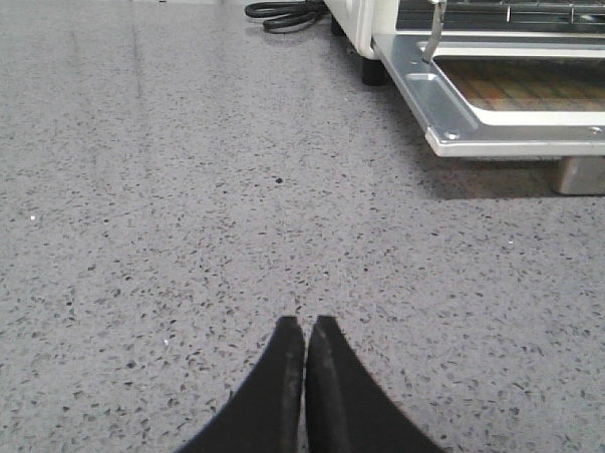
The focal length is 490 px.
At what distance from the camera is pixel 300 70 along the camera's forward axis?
16.06 inches

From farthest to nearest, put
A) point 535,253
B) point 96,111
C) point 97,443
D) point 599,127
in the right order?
point 96,111
point 599,127
point 535,253
point 97,443

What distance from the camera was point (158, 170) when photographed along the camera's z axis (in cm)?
26.6

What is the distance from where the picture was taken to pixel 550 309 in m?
0.192

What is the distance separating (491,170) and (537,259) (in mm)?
77

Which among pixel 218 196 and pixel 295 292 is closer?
pixel 295 292

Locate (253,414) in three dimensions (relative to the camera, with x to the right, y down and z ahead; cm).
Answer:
(-0.7, 2.8, 7.4)

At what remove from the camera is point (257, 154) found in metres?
0.286

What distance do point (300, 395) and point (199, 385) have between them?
0.088 m

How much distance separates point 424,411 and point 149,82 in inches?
12.30

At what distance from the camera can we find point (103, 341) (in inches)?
6.82

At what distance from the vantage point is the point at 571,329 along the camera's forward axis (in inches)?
7.27

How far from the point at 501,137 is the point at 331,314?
12.4cm

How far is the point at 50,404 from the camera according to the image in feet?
0.503

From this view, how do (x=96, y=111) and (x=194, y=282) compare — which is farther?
(x=96, y=111)

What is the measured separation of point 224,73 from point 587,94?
0.282 meters

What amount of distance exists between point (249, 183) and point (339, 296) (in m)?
0.092

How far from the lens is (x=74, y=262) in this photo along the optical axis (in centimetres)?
20.5

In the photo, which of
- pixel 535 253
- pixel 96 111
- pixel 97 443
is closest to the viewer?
pixel 97 443

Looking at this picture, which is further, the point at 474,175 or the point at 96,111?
the point at 96,111

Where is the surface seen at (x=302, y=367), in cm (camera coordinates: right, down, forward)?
(0.0, 2.5, 9.0)

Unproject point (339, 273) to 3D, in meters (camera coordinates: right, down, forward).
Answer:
(0.015, 0.019, 0.205)

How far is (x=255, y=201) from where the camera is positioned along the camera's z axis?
246mm
